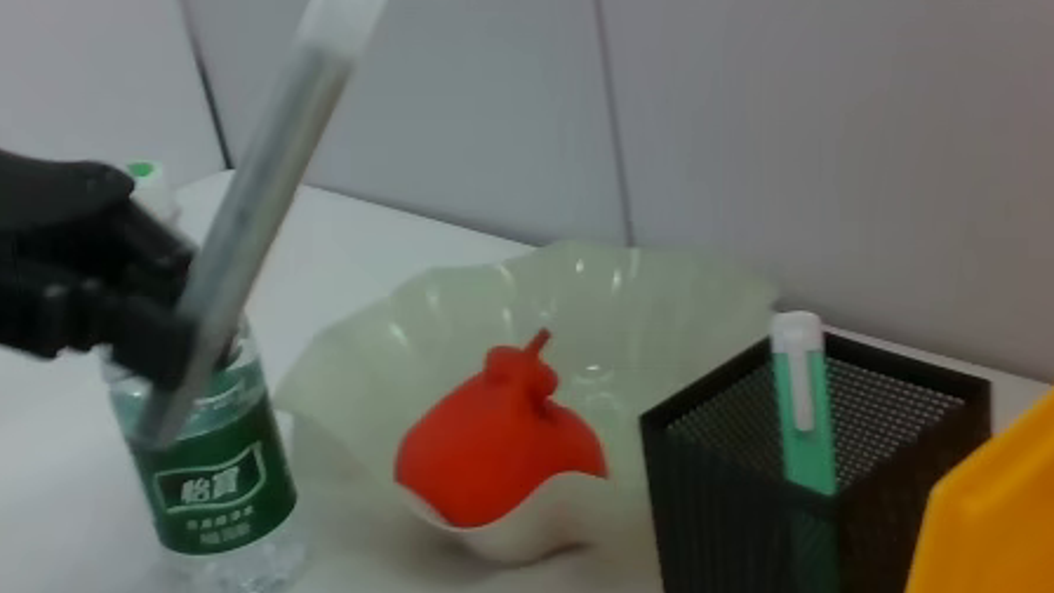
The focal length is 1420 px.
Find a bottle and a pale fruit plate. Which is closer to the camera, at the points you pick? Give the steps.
Bottle: at (217, 488), depth ≈ 54.5 cm
Pale fruit plate: at (641, 321), depth ≈ 65.1 cm
Depths: 54.5 < 65.1
Closer: bottle
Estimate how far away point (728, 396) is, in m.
0.448
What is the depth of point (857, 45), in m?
0.610
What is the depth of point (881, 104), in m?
0.612
